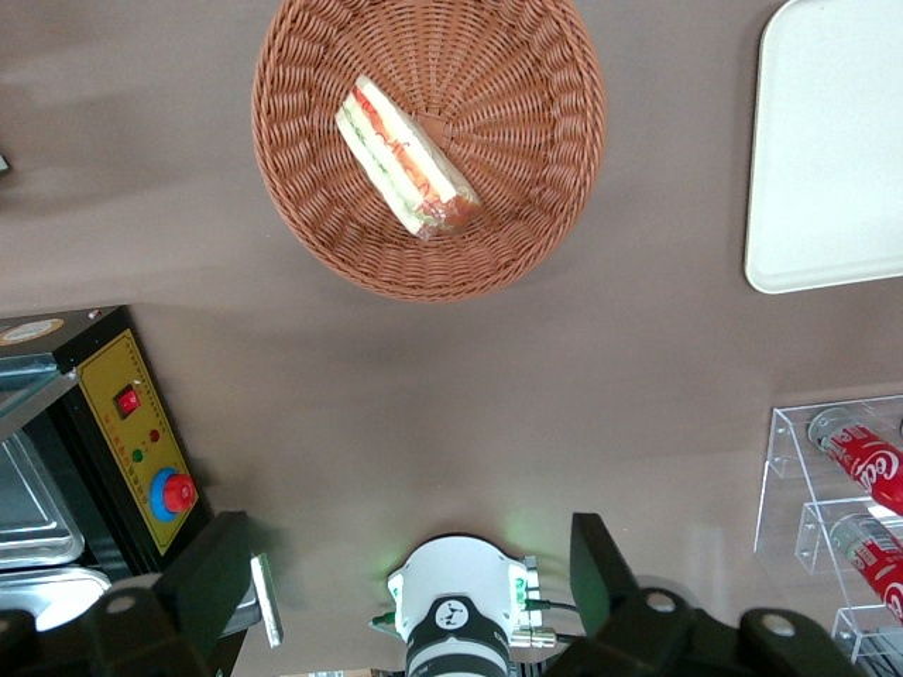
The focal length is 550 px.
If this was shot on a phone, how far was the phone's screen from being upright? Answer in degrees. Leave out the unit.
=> 65
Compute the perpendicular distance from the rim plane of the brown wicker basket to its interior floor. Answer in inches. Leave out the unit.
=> 1.7
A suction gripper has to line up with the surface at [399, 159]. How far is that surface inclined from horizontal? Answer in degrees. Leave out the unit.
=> 41
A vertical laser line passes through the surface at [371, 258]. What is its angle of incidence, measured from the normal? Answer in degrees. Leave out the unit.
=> 59
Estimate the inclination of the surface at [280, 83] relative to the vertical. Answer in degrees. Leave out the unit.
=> 28
